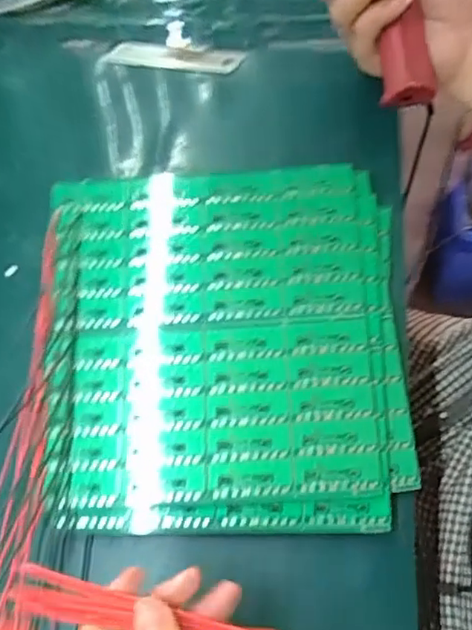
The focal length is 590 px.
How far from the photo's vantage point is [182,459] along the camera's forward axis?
327mm

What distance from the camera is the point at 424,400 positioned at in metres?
0.453

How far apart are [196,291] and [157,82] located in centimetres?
18.4

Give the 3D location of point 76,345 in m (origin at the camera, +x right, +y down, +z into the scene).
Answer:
(-0.092, 0.021, 0.361)

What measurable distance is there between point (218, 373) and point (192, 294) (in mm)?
54

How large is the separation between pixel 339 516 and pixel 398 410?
7.2 cm

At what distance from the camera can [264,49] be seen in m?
0.468

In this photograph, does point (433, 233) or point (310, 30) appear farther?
point (433, 233)

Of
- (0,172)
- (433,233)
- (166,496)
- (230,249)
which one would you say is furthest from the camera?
(433,233)

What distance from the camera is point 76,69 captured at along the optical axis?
0.473m

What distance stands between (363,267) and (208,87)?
18.6 cm

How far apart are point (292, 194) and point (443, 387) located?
193 millimetres

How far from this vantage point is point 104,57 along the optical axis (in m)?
0.476

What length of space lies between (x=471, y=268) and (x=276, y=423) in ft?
2.601

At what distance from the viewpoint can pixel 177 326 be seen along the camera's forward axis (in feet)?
1.186

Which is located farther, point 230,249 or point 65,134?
point 65,134

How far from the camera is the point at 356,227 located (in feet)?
1.248

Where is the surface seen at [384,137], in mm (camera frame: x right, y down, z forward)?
(110, -125, 454)

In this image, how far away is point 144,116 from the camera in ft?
1.502

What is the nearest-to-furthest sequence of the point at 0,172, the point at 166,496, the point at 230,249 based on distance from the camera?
the point at 166,496 < the point at 230,249 < the point at 0,172

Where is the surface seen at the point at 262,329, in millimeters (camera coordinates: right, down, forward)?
(16, 11, 355)

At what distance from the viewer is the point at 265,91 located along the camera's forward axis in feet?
1.533

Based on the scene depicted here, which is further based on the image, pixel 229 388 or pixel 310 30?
pixel 310 30
